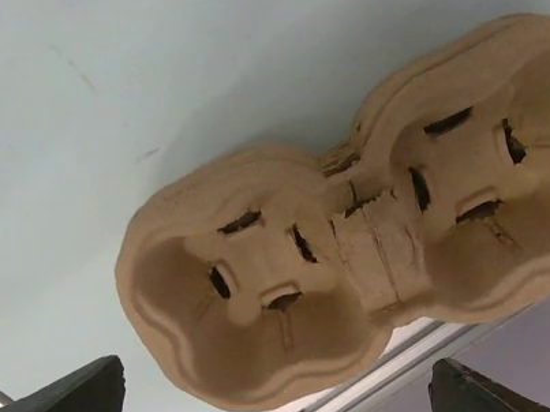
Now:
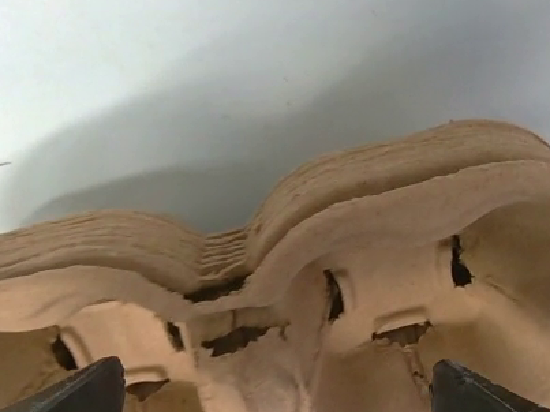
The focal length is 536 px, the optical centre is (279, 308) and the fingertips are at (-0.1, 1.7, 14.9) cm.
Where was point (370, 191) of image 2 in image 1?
[436, 65]
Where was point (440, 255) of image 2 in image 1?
[495, 137]
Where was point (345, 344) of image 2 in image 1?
[436, 231]
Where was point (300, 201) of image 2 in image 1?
[387, 92]
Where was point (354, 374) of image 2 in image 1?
[448, 251]
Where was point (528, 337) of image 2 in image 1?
out of view
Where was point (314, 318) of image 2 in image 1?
[410, 197]
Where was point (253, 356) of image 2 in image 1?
[376, 209]
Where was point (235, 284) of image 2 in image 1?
[351, 164]
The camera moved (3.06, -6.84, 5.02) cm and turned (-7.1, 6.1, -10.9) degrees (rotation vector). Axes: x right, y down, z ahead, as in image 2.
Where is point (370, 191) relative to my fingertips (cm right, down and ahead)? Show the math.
Same point in image 1: (436, 65)
Lens distortion: small
Without the rotation = (436, 65) rotated by (7.1, -6.1, 10.9) degrees = (434, 20)
Shift in y = 20 - 191 = -171 px
Pixels from centre = 20 - 308 = -288 px
Depth = (focal length * move down - pixels from centre * move ahead) / shift = (536 * (-6.84) - (-288) * 5.02) / (-171) = (-3666.24 - (-1445.76)) / (-171) = -2220.48 / (-171) = 13.0 cm
Right of the camera = (x - centre x) * depth / focal length = (370 - 279) * 13.0 / 536 = 2.2 cm
Down from the camera = (y - centre y) * depth / focal length = (191 - 308) * 13.0 / 536 = -2.8 cm
From the fingertips = (right, down, depth) - fingertips = (2.2, -2.8, 13.0) - (-0.1, 1.7, 14.9) = (2.3, -4.5, -1.9) cm
Would closing now pinch that exact spot? no
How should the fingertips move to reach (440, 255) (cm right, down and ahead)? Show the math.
Same point in image 1: (495, 137)
Lens distortion: small
Without the rotation = (495, 137) rotated by (7.1, -6.1, 10.9) degrees = (473, 109)
Shift in y = 109 - 255 = -146 px
Pixels from centre = 109 - 308 = -199 px
Depth = (focal length * move down - pixels from centre * move ahead) / shift = (536 * (-6.84) - (-199) * 5.02) / (-146) = (-3666.24 - (-998.98)) / (-146) = -2667.26 / (-146) = 18.3 cm
Right of the camera = (x - centre x) * depth / focal length = (440 - 279) * 18.3 / 536 = 5.5 cm
Down from the camera = (y - centre y) * depth / focal length = (255 - 308) * 18.3 / 536 = -1.8 cm
From the fingertips = (right, down, depth) - fingertips = (5.5, -1.8, 18.3) - (-0.1, 1.7, 14.9) = (5.6, -3.5, 3.4) cm
Would closing now pinch that exact spot? no
